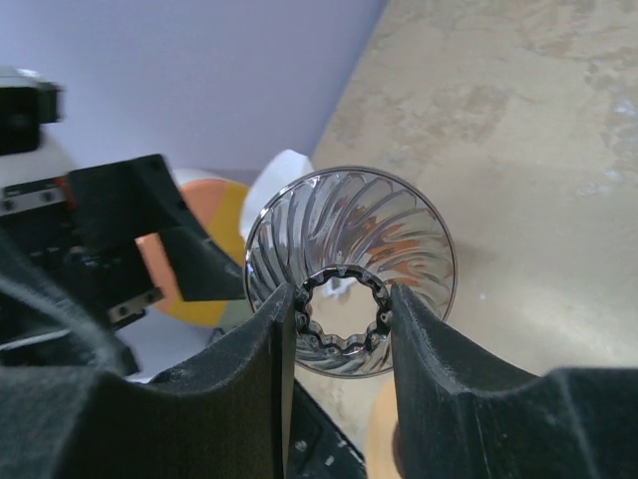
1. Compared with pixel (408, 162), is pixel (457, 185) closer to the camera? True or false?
True.
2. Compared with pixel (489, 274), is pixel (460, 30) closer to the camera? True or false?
False.
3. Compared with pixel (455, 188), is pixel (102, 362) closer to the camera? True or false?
True.
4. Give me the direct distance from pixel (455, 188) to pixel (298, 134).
Roughly 41.5 cm.
